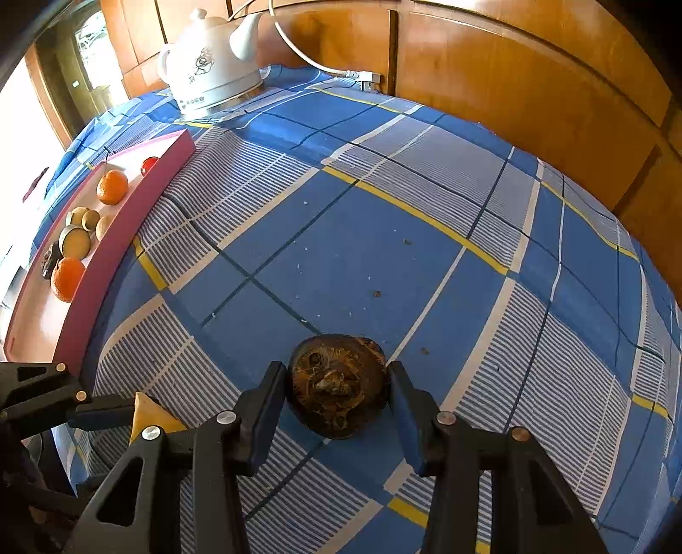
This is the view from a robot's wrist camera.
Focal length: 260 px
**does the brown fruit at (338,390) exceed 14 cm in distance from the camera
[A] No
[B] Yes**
A

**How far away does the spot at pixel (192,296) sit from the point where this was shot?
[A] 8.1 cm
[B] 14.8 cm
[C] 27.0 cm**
B

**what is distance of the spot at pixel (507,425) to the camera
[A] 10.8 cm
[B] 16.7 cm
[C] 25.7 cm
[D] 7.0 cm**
A

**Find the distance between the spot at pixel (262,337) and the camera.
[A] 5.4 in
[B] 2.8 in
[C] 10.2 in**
A

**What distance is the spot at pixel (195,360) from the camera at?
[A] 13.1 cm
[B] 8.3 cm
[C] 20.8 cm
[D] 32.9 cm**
A

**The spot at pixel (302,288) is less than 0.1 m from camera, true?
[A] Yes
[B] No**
B

